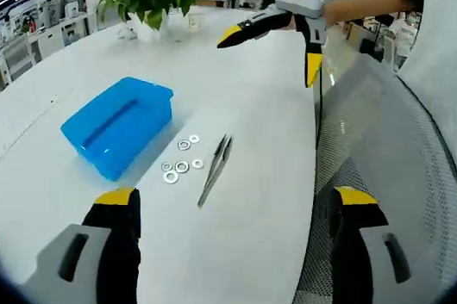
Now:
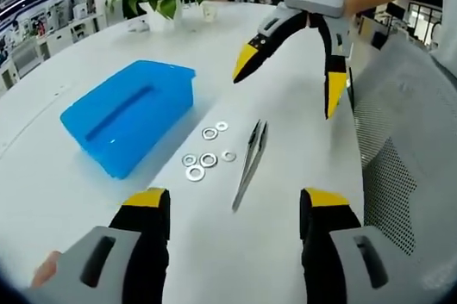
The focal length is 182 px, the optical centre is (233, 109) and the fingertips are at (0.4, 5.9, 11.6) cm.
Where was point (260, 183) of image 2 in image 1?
[224, 187]
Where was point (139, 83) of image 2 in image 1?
[127, 98]
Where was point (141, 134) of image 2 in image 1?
[130, 145]
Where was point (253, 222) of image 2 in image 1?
[217, 219]
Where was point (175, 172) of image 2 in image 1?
[155, 176]
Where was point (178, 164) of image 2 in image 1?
[158, 170]
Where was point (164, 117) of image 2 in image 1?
[148, 131]
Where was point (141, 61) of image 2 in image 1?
[129, 78]
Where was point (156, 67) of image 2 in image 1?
[141, 85]
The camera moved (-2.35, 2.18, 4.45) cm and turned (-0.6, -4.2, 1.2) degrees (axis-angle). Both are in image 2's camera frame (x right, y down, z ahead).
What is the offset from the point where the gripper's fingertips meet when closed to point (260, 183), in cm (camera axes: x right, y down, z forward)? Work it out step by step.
Same point in image 1: (224, 187)
Lens distortion: too large to triangulate
Depth by eye ≈ 16.9 cm
Right of the camera ≈ 2.8 cm
Down from the camera ≈ 7.4 cm
Offset = (right, down, depth) - fingertips = (2.8, 7.4, 16.9) - (0.4, 5.9, 11.6) = (2.4, 1.5, 5.3) cm
Between the fingers? no
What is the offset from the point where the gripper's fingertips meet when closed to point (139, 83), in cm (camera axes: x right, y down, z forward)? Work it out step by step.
Same point in image 1: (127, 98)
Lens distortion: significant, but it mostly cancels in the depth
With the camera's turn undone = (127, 98) rotated by (0.6, 4.2, -1.2) degrees = (144, 99)
Parallax in y = 99 - 83 = 16 px
Pixels from centre = 99 - 109 = -10 px
Depth = (focal length * move down - pixels from centre * move ahead) / parallax = (182 * 2.18 - (-10) * 4.45) / 16 = (396.76 - (-44.5)) / 16 = 441.26 / 16 = 27.6 cm
Right of the camera ≈ -15.8 cm
Down from the camera ≈ -4.3 cm
Offset = (right, down, depth) - fingertips = (-15.8, -4.3, 27.6) - (0.4, 5.9, 11.6) = (-16.2, -10.2, 16.0) cm
Between the fingers? no
